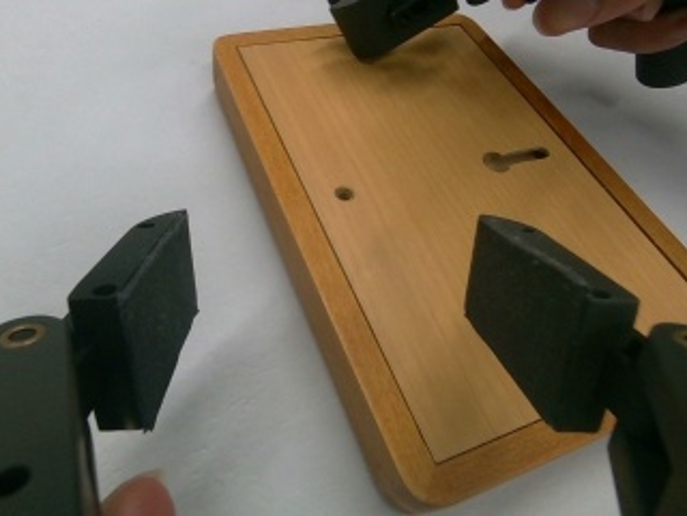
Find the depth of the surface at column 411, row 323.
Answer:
12.4 centimeters
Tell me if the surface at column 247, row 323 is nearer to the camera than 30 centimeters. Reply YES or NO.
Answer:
YES
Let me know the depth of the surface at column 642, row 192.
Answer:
20.7 centimeters
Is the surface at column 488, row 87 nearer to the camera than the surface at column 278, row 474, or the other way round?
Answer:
the surface at column 278, row 474
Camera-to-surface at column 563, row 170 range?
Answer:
16.9 centimeters
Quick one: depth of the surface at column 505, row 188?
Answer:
15.9 centimeters
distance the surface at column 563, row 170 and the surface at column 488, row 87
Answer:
4.6 centimeters
